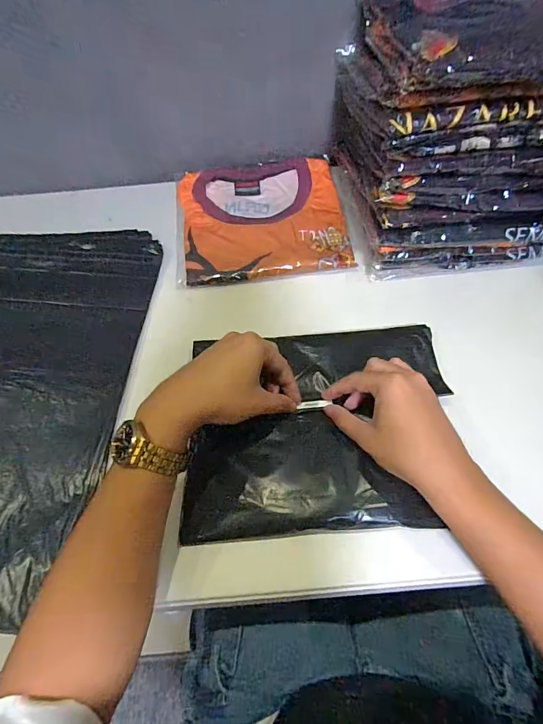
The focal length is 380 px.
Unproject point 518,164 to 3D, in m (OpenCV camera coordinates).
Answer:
(0.277, -0.222, 0.428)

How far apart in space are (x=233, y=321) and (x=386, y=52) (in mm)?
338

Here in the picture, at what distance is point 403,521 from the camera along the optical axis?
0.342 metres

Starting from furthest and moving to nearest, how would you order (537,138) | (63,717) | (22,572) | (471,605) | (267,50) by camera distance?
(267,50), (471,605), (537,138), (22,572), (63,717)

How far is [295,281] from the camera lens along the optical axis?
52.2cm

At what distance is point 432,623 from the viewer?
454 mm

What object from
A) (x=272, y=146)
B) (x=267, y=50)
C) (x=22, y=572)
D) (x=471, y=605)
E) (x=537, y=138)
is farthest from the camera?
(x=272, y=146)

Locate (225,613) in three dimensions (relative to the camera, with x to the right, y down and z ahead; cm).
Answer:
(-5.8, 31.2, 47.3)

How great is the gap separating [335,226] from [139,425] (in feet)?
1.313

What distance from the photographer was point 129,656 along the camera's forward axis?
0.303 meters

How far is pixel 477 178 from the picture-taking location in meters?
0.436

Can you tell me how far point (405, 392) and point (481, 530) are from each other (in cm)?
12.3

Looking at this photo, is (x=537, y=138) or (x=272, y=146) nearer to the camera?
(x=537, y=138)

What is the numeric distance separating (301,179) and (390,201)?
0.670 feet

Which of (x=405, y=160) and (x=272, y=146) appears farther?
(x=272, y=146)

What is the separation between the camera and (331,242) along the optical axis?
1.759 ft

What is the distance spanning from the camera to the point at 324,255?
524mm

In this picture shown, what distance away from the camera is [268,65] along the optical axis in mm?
550

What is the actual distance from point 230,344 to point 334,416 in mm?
128

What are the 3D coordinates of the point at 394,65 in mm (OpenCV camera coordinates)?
(123, -296, 381)

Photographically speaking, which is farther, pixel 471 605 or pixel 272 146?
pixel 272 146

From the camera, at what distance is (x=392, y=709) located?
0.391 meters

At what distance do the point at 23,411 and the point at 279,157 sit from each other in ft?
1.734
